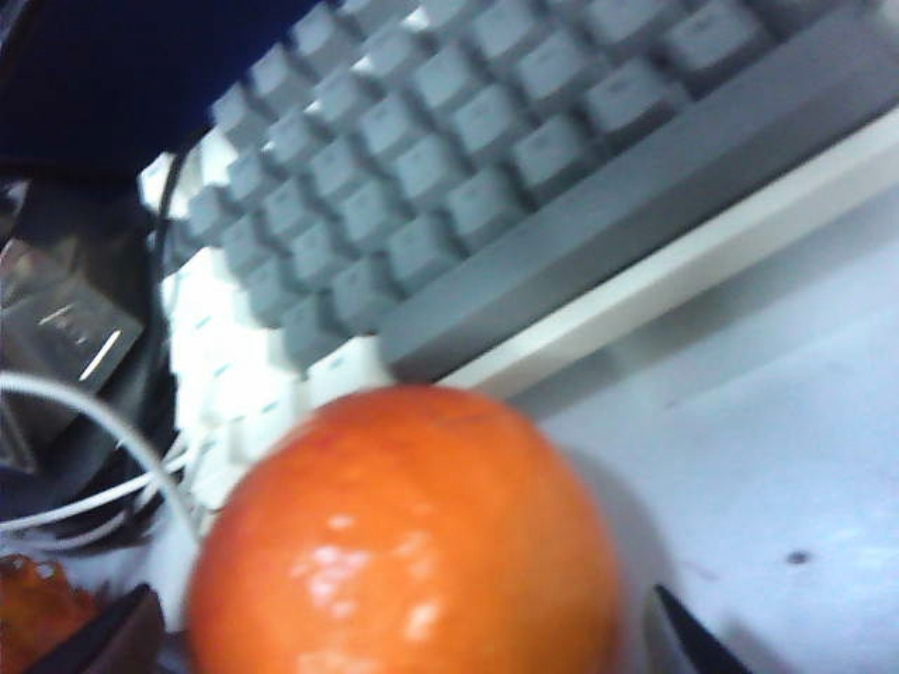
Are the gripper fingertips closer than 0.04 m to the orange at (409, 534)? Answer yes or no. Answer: Yes.
